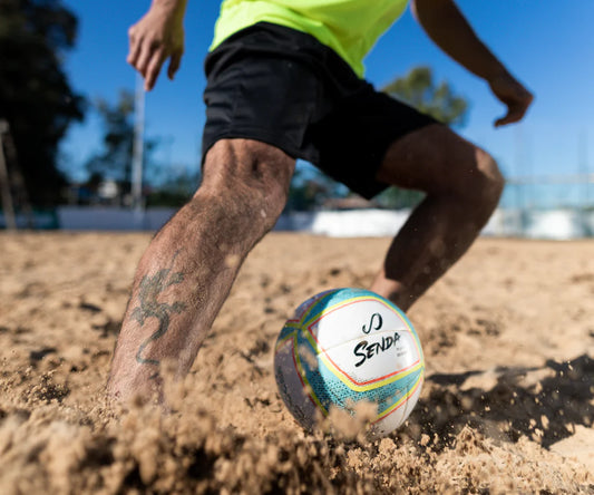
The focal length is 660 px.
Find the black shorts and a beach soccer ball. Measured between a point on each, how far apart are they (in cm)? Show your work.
Black shorts: at (302, 105), depth ≈ 103.7 cm
Beach soccer ball: at (349, 359), depth ≈ 97.0 cm
Offset across the image ≈ 39.2 cm
Depth offset = 103.7 − 97.0 = 6.7 cm
Straight-line distance = √(offset across the image² + depth offset²) = √(39.2² + 6.7²) = 39.8 cm
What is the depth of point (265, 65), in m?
1.03
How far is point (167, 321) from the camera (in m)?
0.82
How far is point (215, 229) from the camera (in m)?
0.87
